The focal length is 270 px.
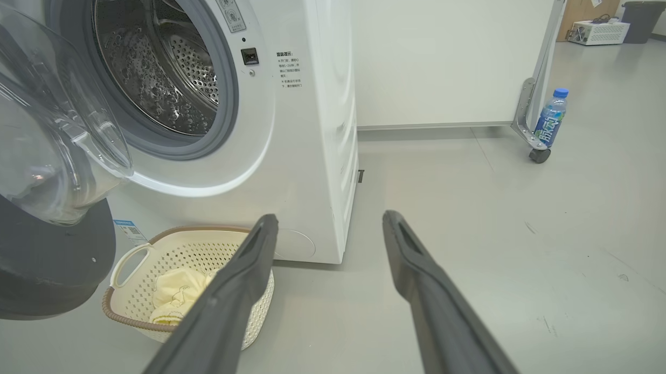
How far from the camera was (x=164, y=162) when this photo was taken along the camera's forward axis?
0.524m

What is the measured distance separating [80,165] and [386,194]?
27.39 inches

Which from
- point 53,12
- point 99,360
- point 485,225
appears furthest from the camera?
point 485,225

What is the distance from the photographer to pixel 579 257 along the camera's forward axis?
1.870 feet

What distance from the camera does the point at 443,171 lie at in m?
0.884

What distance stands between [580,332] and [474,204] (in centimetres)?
35.9

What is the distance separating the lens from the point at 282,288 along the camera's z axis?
0.594m

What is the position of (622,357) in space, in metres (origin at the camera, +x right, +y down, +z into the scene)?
(0.476, 0.281, 0.410)

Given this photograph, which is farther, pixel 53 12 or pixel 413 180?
pixel 413 180

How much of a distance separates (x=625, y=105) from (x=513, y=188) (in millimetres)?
913

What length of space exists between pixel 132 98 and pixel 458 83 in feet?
3.090

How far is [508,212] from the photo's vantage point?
0.705m

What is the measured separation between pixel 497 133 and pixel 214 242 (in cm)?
107.2

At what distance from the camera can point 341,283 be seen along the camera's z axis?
1.932 ft

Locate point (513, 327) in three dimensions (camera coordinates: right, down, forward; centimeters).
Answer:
(32.5, 25.4, 47.5)

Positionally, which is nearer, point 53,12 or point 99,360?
point 53,12

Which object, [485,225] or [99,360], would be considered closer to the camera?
[99,360]

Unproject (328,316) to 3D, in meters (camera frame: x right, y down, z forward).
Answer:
(-0.008, 0.258, 0.531)

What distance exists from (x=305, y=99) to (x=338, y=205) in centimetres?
23.7

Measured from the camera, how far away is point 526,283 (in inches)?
21.26

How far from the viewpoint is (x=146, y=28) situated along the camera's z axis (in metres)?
0.605

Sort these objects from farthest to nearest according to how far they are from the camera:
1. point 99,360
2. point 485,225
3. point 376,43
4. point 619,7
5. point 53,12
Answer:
point 619,7, point 376,43, point 485,225, point 99,360, point 53,12

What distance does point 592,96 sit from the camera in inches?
48.58
